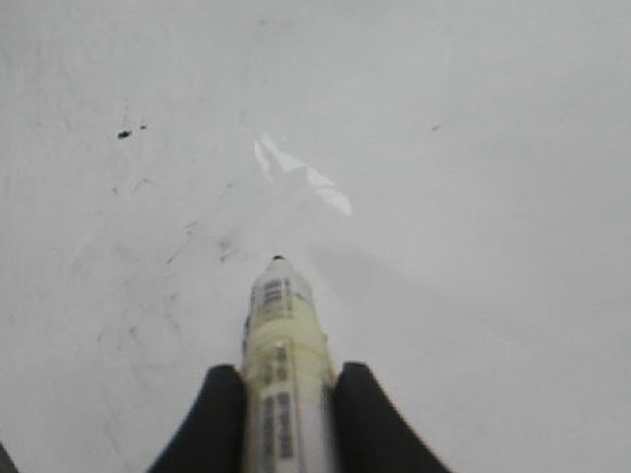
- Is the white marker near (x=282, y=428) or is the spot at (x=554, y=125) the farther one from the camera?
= spot at (x=554, y=125)
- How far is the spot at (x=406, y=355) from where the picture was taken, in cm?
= 19.2
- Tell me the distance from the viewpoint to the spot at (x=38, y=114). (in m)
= 0.283
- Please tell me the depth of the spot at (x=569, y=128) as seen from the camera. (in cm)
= 17.9
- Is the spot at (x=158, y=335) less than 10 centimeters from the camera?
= Nope.
